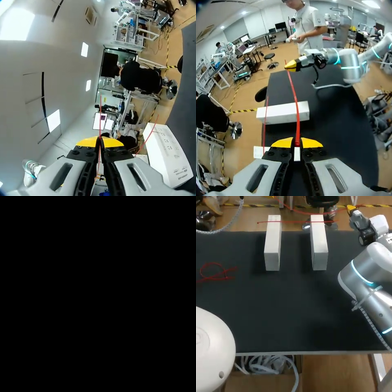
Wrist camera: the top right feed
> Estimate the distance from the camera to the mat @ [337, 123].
about 43.8 centimeters
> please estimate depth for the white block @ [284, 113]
about 41.0 centimeters
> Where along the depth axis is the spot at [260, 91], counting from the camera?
about 87.5 centimeters
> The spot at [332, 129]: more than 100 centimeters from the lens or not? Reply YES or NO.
NO
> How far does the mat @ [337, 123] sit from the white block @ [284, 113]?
about 30.3 centimeters
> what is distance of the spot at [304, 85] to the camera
about 65.0 centimeters
